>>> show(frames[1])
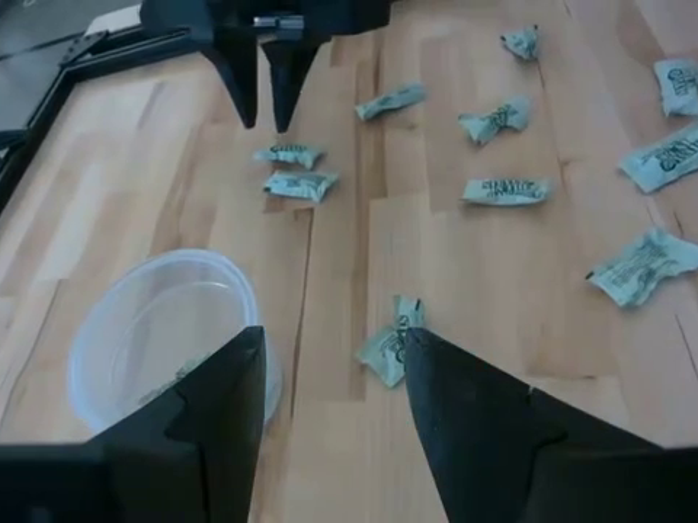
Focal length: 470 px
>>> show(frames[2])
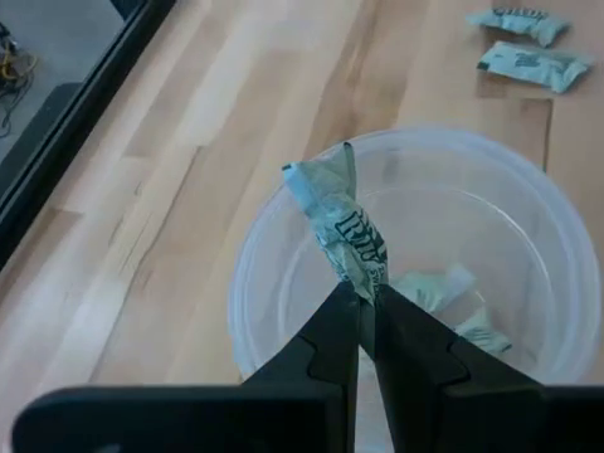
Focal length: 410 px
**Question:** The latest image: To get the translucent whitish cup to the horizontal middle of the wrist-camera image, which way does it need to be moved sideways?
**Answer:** left

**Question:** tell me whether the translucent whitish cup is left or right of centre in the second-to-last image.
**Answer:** left

